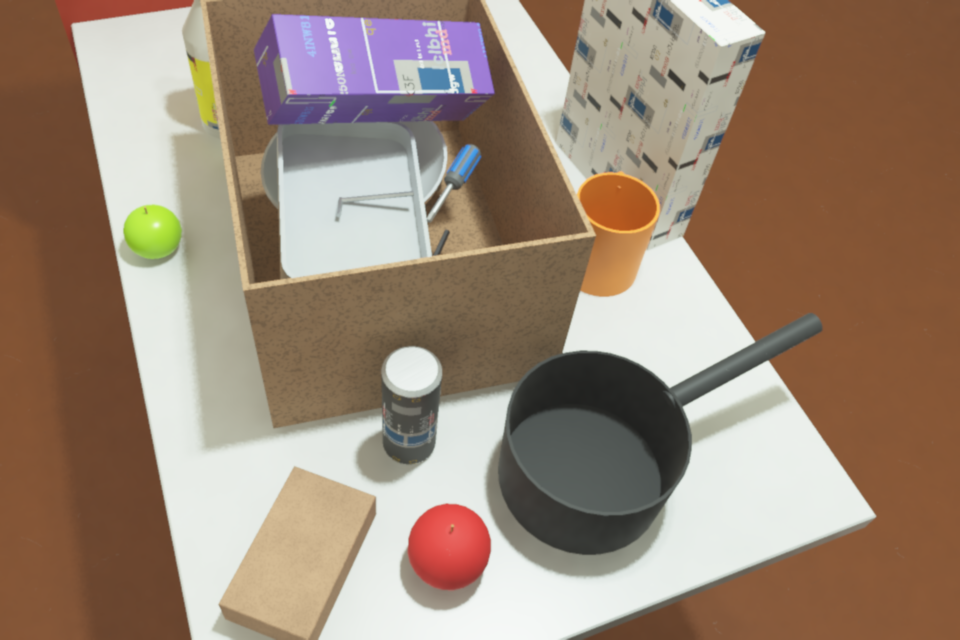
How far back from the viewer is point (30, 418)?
4.994 feet

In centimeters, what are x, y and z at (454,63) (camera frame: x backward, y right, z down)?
(-85.2, -2.5, -25.5)

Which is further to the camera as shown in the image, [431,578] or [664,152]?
[664,152]

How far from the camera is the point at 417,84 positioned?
32.56 inches

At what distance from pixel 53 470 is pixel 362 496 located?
0.94 meters

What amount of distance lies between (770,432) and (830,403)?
879mm

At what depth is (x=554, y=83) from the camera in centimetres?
121.7

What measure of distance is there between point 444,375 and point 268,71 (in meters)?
0.34

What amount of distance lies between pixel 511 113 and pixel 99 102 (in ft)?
1.88

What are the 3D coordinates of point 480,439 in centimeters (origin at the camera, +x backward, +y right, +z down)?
(-86.4, 0.1, 12.1)

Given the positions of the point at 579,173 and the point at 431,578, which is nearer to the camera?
the point at 431,578

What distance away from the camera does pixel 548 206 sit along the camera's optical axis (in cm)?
83.8

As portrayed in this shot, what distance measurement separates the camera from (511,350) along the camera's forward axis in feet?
2.81

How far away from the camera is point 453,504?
759 mm

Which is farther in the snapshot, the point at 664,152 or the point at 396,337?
the point at 664,152

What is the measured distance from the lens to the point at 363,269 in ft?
2.30

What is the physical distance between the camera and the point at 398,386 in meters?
0.74

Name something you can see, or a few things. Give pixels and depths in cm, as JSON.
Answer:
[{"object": "tray", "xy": [348, 172], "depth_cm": 86.8}, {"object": "box", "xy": [656, 95], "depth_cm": 91.8}]
